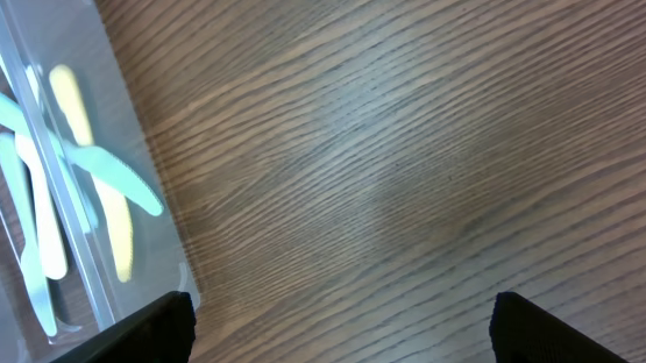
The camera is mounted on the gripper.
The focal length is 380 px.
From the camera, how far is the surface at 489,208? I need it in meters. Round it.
Approximately 0.24 m
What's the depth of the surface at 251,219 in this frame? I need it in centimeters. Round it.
Approximately 29 cm
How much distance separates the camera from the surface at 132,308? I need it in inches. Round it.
Approximately 13 in
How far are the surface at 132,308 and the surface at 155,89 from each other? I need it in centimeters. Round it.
Approximately 18 cm
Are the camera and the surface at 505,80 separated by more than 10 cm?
Yes
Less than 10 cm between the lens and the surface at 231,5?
No
